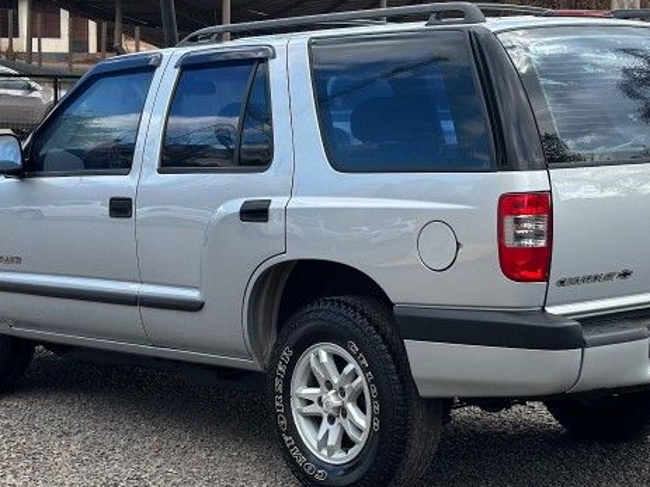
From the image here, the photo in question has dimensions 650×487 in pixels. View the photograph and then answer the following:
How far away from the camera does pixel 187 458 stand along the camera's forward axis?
20.9 ft

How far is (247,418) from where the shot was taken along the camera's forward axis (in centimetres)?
708

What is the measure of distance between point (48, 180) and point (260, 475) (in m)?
1.87

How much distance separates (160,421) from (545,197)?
2819mm

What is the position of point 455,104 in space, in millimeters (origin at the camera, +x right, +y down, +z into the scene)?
(484, -516, 5262)

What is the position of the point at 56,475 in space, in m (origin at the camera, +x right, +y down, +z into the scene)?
(-1.13, 0.98, 6.08)

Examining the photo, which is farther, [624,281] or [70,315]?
[70,315]

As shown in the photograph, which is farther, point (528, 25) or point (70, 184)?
point (70, 184)

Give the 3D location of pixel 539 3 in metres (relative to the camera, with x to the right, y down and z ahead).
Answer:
(7.02, -7.85, 46.23)

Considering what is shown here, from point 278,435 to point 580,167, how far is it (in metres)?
1.69

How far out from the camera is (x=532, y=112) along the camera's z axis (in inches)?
201

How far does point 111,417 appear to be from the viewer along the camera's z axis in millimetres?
7126

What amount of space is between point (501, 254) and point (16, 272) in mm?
2985

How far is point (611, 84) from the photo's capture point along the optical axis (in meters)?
5.41

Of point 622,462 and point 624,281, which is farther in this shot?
point 622,462

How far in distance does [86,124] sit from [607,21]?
2.58 metres

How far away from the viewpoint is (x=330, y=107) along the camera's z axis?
5725 mm

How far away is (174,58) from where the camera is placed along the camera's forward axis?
647cm

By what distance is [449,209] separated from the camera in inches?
201

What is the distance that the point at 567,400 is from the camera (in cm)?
604

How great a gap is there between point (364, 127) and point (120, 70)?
5.49 feet
